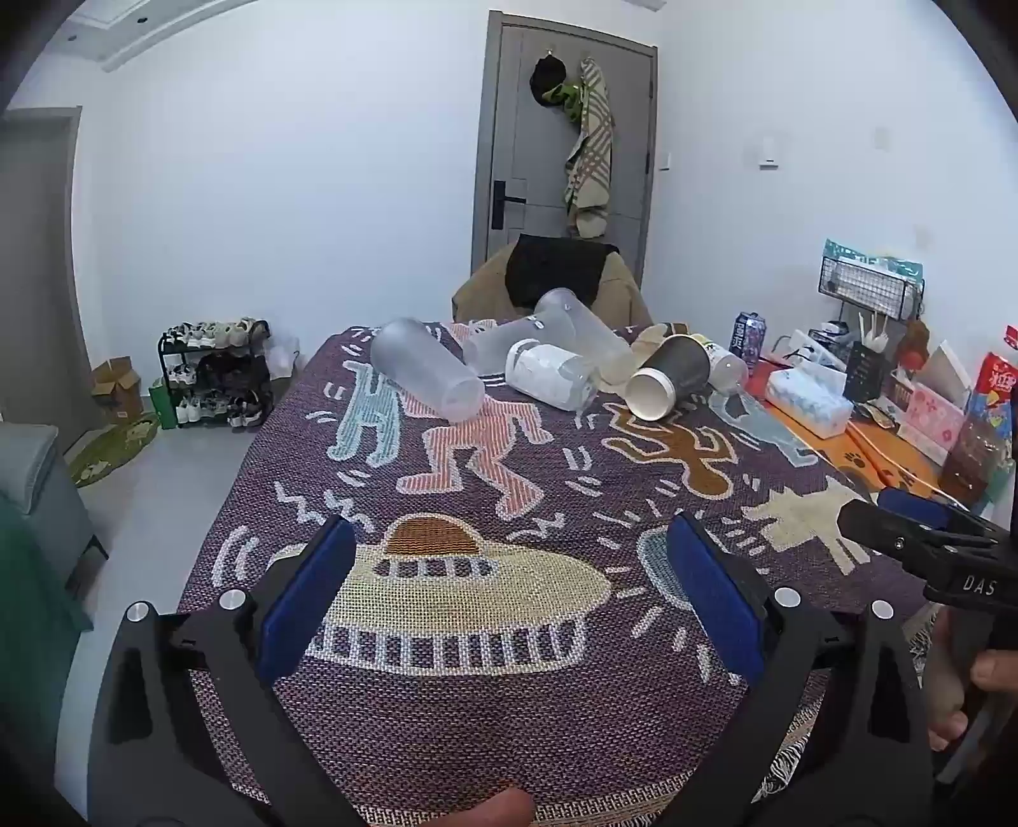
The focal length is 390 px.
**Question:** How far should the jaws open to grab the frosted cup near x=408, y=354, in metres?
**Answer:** roughly 0.068 metres

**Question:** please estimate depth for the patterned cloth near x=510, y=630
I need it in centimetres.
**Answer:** roughly 21.4 centimetres

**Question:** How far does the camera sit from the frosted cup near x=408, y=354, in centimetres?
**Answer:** roughly 45.5 centimetres

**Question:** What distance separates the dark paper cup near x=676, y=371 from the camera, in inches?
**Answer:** roughly 17.9 inches

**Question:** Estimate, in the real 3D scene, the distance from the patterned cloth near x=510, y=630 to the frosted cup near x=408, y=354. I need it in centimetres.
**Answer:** roughly 33.6 centimetres

